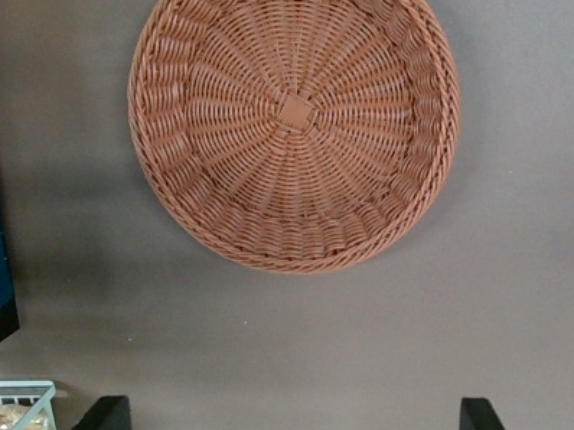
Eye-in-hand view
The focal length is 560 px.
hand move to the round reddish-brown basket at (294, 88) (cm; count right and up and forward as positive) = -2.9, 11.9, 37.9
